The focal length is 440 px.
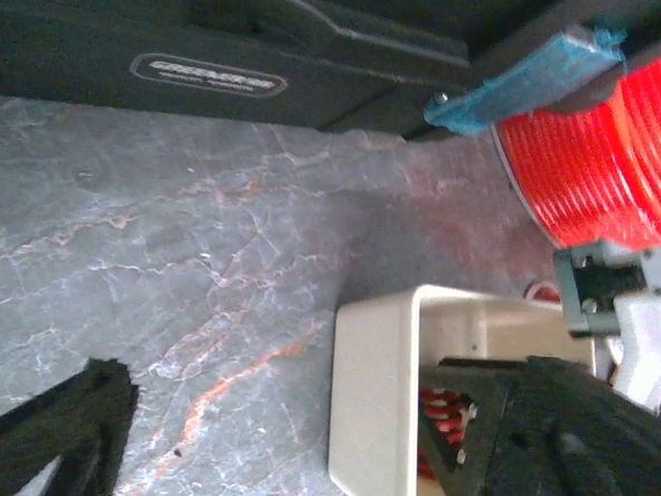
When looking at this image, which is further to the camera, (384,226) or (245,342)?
(384,226)

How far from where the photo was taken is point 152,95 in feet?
0.614

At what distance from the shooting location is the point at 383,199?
0.278 metres

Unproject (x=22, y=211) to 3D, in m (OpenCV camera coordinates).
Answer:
(-0.124, -0.015, 0.174)

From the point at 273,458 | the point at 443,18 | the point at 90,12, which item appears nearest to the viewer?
the point at 90,12

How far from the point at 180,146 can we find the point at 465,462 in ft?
0.637

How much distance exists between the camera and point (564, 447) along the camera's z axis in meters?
0.086

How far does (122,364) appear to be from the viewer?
0.603 ft

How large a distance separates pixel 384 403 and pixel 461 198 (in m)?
0.180

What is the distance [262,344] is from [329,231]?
2.93 inches

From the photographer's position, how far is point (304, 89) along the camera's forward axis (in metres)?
0.189

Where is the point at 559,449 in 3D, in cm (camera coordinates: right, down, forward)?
(4.6, 4.0, 8.7)

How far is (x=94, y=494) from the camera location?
0.290 feet

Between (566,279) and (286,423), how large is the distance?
0.490 feet

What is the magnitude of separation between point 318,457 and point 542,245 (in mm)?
255

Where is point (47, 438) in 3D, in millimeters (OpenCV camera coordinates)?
(-48, 33, 74)

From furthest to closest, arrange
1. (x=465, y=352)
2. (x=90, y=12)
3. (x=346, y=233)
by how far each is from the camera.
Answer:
(x=465, y=352) → (x=346, y=233) → (x=90, y=12)

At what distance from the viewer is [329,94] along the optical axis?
199 mm

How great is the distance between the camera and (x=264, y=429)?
0.215m

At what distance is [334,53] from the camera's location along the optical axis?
6.17 inches

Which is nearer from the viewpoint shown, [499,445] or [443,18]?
[443,18]

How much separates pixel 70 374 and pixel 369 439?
0.130m
